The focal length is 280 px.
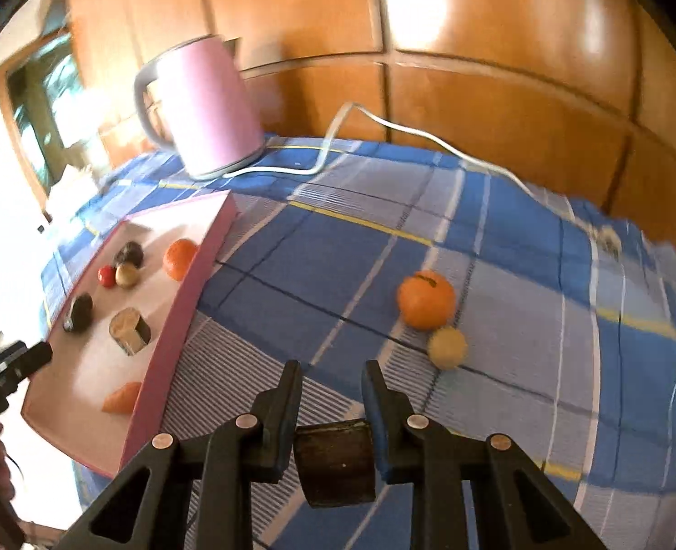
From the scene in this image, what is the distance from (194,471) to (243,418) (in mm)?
24

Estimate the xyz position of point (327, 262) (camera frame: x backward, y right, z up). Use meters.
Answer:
(-0.243, -0.009, 0.010)

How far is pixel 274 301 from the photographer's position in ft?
0.712

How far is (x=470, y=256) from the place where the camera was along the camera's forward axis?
0.236m

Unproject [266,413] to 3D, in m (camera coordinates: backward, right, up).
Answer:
(-0.080, -0.023, -0.044)

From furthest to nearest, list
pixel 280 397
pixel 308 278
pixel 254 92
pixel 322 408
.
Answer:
pixel 254 92, pixel 308 278, pixel 322 408, pixel 280 397

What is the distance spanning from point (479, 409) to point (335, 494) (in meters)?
0.111

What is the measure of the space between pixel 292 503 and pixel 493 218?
12.31 inches

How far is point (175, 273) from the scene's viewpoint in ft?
0.709

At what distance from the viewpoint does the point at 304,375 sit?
17.2 cm

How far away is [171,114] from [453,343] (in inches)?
19.05

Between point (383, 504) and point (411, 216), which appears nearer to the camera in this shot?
point (383, 504)

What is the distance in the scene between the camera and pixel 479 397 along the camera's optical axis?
0.490ft

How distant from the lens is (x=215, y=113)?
0.342 m

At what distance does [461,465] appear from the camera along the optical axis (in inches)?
2.32

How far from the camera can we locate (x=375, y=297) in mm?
214

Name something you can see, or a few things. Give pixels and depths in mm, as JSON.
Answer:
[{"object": "blue plaid cloth", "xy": [337, 258], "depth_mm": 246}, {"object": "small pale yellow fruit", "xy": [447, 348], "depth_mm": 159}, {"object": "pink tray", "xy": [173, 335], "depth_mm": 173}, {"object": "dark brown chunk", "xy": [335, 463], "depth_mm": 80}]
